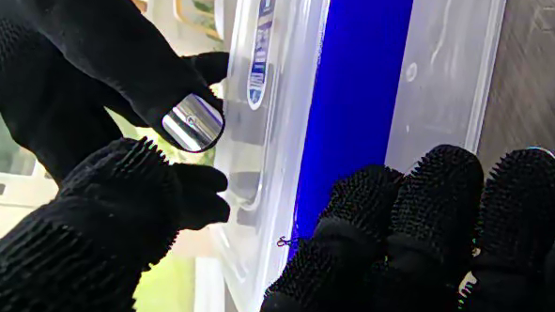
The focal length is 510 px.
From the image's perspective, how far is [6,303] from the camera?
0.072 metres

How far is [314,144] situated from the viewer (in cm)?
14.1

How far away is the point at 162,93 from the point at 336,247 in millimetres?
80

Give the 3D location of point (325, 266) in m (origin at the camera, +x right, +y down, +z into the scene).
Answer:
(0.010, 0.023, 0.110)

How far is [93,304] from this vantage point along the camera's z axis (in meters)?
0.080

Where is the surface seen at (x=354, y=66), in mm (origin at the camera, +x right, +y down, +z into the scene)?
(21, -24, 135)

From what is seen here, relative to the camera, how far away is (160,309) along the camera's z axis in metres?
0.535

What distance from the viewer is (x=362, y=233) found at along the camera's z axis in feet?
0.381

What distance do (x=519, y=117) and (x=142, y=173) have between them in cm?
11.5

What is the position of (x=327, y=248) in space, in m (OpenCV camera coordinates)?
(0.011, 0.020, 0.114)

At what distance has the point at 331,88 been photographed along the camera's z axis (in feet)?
0.443

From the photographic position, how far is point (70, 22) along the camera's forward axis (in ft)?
0.527

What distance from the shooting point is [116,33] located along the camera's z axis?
161 mm

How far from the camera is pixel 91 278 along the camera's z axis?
0.081 metres
